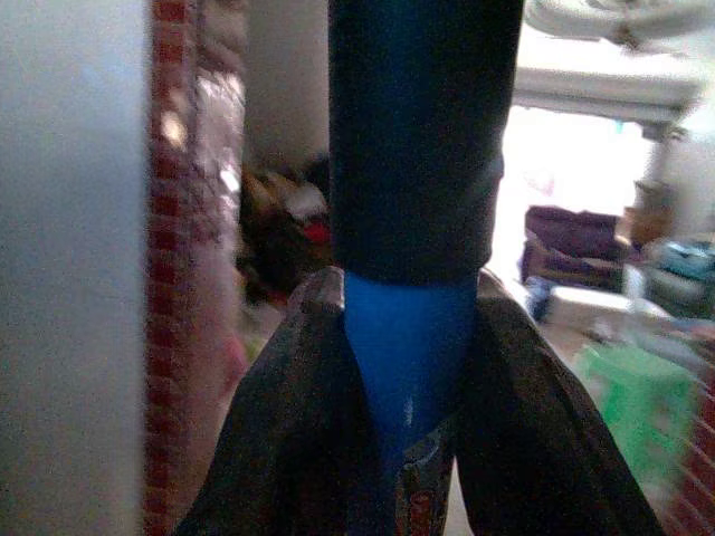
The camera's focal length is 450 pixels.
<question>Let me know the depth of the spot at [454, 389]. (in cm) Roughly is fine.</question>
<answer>7</answer>
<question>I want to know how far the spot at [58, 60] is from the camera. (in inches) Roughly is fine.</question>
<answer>23</answer>
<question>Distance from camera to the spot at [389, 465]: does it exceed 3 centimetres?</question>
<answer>yes</answer>
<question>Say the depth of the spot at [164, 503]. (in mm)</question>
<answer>712</answer>
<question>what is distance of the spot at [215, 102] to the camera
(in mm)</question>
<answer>653</answer>
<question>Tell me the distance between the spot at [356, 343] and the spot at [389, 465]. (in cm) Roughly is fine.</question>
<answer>2</answer>
